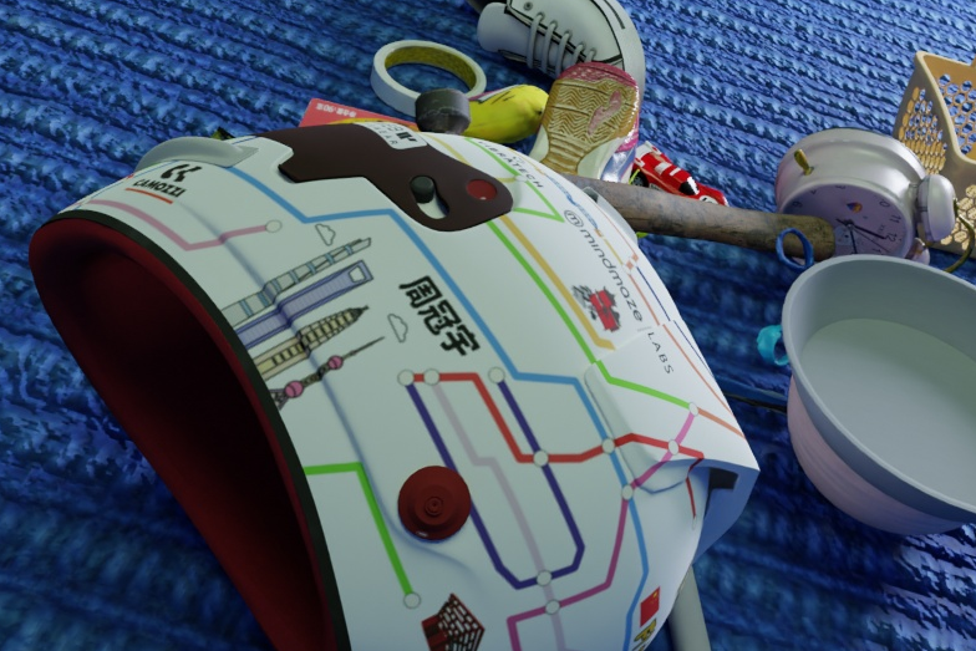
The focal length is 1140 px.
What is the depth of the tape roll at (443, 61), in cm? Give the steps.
Edges: (370, 79), (486, 79)
True span parallel to the image plane ≈ 9.6 cm
Apparent span = 486 - 370 = 116 px
Depth = focal length * true span / apparent span = 1140 * 9.6 / 116 = 94.3 cm
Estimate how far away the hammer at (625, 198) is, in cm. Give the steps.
Edges: (416, 108), (832, 256)
True span parallel to the image plane ≈ 29.1 cm
Apparent span = sqrt((832 - 416)^2 + (256 - 108)^2) = 442 px
Depth = focal length * true span / apparent span = 1140 * 29.1 / 442 = 75.1 cm
